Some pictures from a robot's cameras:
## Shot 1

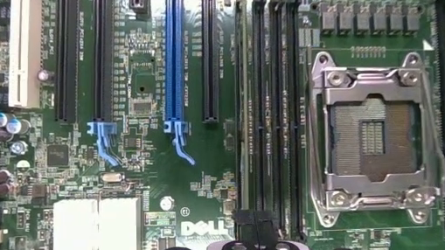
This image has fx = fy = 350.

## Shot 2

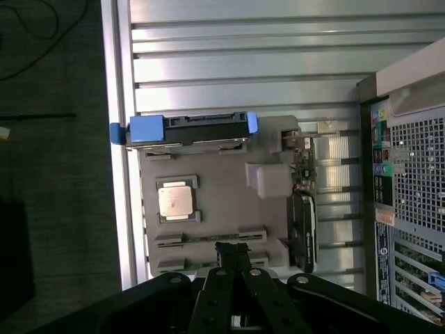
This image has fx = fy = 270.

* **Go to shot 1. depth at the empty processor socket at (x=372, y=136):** 0.20 m
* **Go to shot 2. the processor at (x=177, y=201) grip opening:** 0.04 m
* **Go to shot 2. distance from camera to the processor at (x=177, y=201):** 0.36 m
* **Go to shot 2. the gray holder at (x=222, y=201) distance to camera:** 0.37 m
